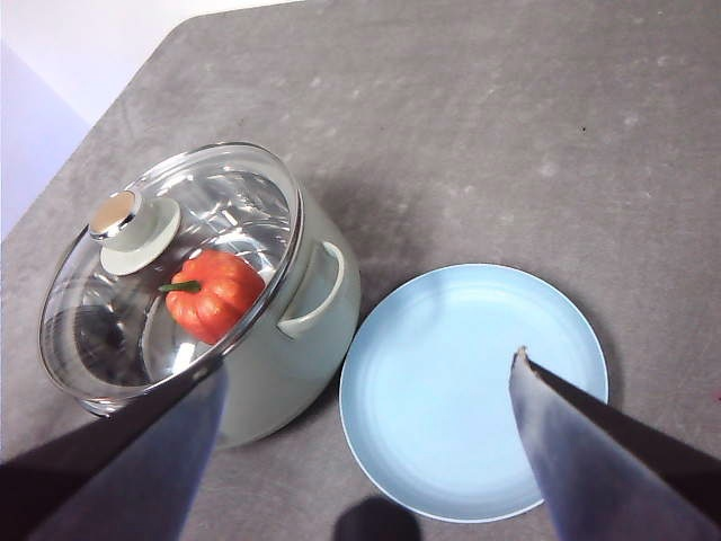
Which way should the lid seen at (110, 338) slide to reach the farther side edge of the photo, right or left?

Right.

Someone who gets it right says the lid seen at (110, 338) is on which side of the gripper in the camera view, left or right?

Left.

